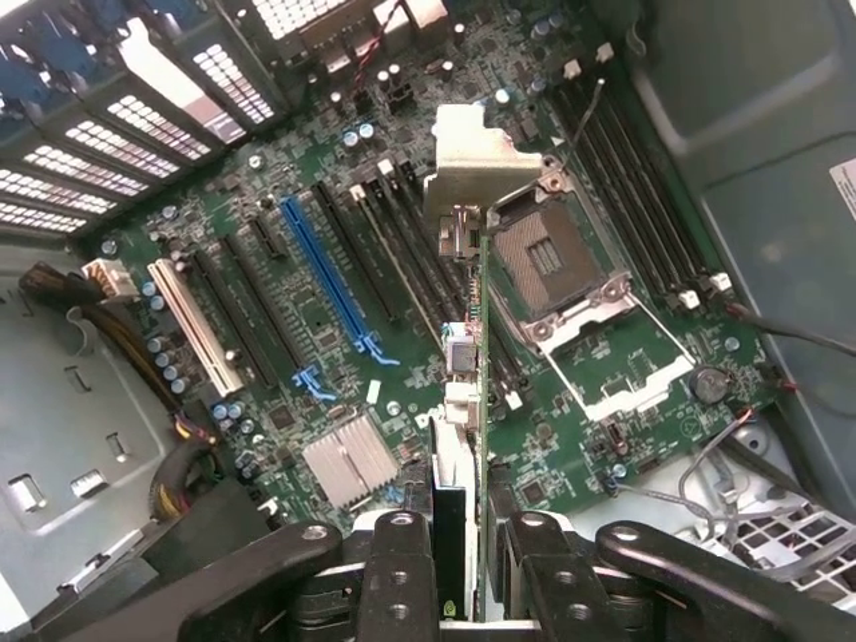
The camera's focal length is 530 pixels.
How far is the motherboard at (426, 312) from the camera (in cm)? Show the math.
Physical span ~ 30.8 cm
Opposite edges: (223, 435), (670, 166)
Apparent span = sqrt((670 - 223)**2 + (435 - 166)**2) = 522 px
Distance from the camera = focal length * physical span / apparent span = 530 * 30.8 / 522 = 31.3 cm
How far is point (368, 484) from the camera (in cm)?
31.0
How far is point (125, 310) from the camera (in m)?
0.307
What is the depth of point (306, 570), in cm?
9.7
